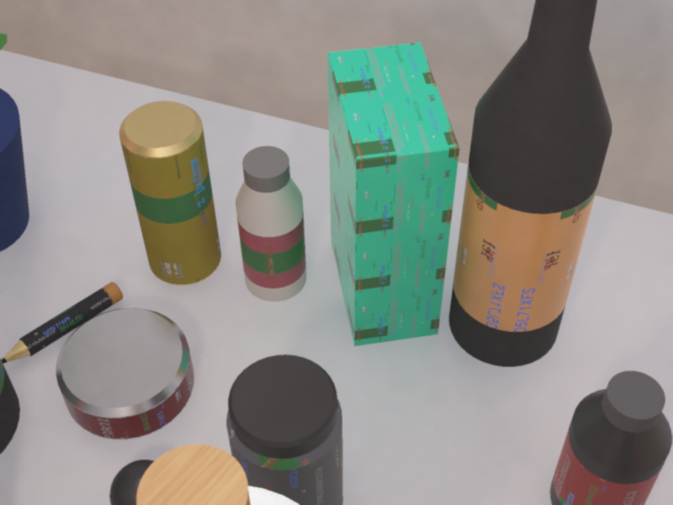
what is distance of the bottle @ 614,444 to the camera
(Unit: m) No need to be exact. 0.52 m.
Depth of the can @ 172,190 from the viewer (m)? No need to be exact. 0.64 m.
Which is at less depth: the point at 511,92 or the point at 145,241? The point at 511,92.
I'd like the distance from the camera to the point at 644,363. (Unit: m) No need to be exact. 0.67 m.
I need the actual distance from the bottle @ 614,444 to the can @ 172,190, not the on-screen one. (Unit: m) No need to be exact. 0.31 m.
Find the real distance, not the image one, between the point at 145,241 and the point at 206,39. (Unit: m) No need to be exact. 0.35 m.
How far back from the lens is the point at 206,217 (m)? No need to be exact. 0.68 m.
